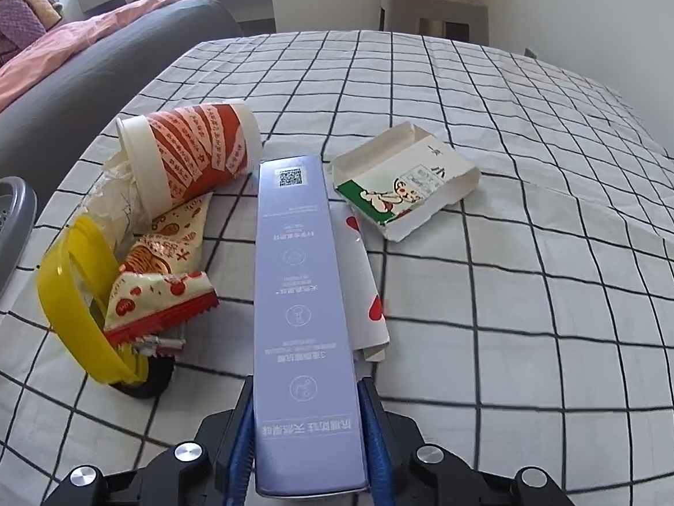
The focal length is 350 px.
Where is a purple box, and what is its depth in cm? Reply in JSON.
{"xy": [307, 407], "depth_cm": 10.4}
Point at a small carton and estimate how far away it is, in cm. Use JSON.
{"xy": [402, 176], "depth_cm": 18.8}
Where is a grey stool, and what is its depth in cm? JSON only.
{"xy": [464, 14], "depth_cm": 63.3}
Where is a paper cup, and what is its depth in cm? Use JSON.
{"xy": [182, 152], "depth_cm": 17.5}
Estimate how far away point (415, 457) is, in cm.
7.6
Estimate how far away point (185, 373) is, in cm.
15.5
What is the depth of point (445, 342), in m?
0.153
